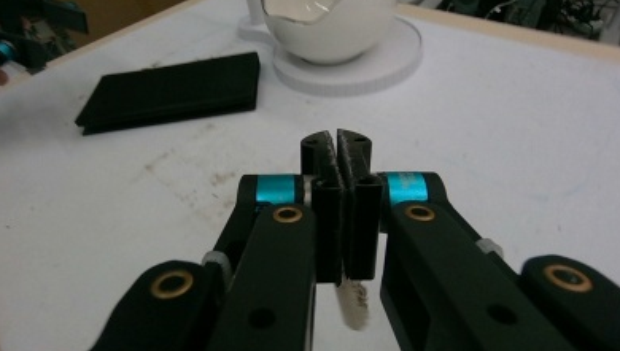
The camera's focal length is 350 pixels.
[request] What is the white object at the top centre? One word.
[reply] Bowl
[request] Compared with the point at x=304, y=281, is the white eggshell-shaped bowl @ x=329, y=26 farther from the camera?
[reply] Yes.
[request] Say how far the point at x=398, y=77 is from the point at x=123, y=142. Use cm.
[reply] 27.9 centimeters.
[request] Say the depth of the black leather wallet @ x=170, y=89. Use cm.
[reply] 36.3 centimeters.
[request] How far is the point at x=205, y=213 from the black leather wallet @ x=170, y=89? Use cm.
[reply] 17.1 centimeters.
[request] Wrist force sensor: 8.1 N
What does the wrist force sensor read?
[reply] 8.1 N
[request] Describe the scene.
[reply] A black gripper with blue-green accents reaches over a white tabletop with some brownish smudges. Beyond it are a flat black rectangular item and a rounded white vessel with an uneven rim on a white disc.
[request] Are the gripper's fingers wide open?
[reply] No, the fingers are close together.
